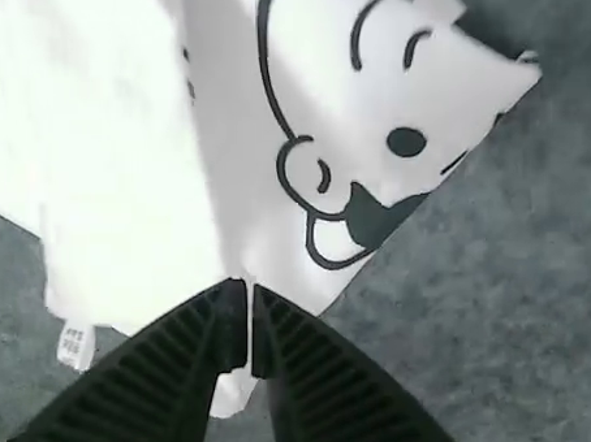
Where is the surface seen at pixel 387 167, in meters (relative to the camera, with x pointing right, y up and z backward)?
(0.029, 0.017, -0.183)

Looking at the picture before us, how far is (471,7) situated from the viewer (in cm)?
16.2

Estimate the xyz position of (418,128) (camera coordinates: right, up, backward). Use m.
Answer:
(0.037, 0.028, -0.176)

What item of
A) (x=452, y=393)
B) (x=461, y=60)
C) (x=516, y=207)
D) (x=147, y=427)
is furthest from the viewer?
(x=452, y=393)

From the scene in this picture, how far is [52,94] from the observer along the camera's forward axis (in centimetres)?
17.5

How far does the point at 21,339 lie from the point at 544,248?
0.196 metres

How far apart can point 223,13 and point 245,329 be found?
9.0 cm

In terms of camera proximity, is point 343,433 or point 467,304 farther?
point 467,304

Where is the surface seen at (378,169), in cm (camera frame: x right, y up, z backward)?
(2.6, 1.6, -18.4)

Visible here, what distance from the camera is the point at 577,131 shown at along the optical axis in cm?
17.8

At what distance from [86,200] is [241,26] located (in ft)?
0.255

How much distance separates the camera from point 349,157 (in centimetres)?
18.2

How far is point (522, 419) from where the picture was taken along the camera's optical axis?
0.787 ft

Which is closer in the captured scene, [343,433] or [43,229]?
[343,433]

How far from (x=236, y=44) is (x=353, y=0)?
0.035m

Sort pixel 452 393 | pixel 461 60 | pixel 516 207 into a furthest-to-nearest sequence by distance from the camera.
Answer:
1. pixel 452 393
2. pixel 516 207
3. pixel 461 60

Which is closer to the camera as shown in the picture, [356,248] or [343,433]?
[343,433]

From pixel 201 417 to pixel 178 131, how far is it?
98 mm

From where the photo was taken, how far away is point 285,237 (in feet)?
0.654

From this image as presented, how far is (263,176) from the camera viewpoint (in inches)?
7.39

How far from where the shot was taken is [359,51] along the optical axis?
0.544 ft

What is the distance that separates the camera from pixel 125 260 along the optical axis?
0.204m
